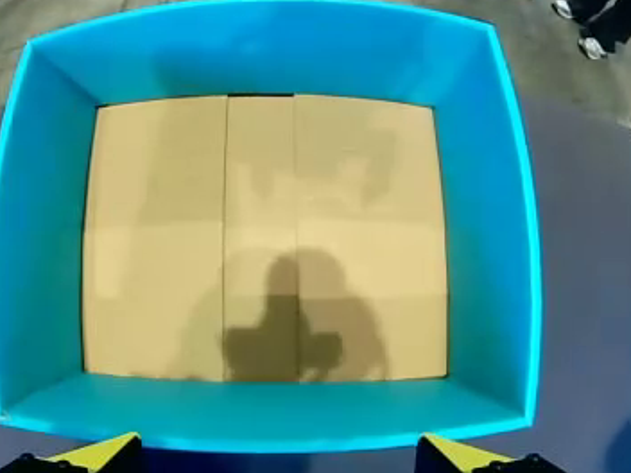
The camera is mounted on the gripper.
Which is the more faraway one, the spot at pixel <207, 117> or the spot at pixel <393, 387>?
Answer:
the spot at pixel <207, 117>
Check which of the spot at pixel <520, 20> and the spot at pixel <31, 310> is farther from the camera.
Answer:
the spot at pixel <520, 20>
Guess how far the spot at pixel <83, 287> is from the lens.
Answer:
0.317 meters
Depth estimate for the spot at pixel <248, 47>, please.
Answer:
0.287 meters
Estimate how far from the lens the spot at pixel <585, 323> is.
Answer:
0.366 meters
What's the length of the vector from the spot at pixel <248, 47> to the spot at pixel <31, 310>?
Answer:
0.275 meters
